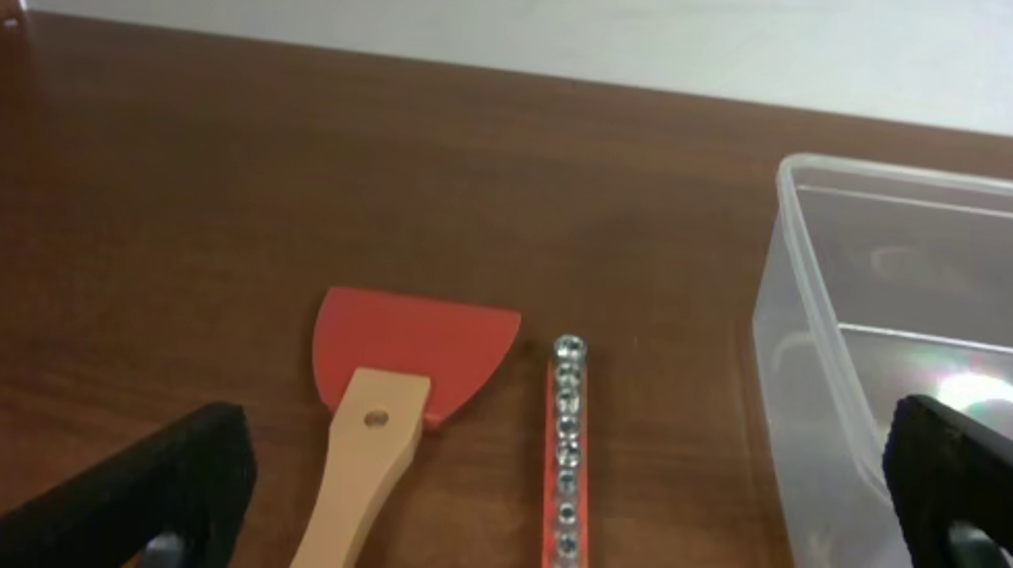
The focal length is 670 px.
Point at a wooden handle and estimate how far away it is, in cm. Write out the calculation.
Position in the image: (377, 420)
Endpoints: (327, 463), (396, 483)
Span in the image = √((396 - 327)² + (483 - 463)²) = 72 px
Real span ≈ 2.7 cm
Depth = focal length × real span / span in the image = 670 × 2.7 / 72 = 25.1 cm
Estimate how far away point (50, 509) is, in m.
0.063
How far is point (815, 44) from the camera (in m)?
0.592
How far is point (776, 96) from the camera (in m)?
0.621
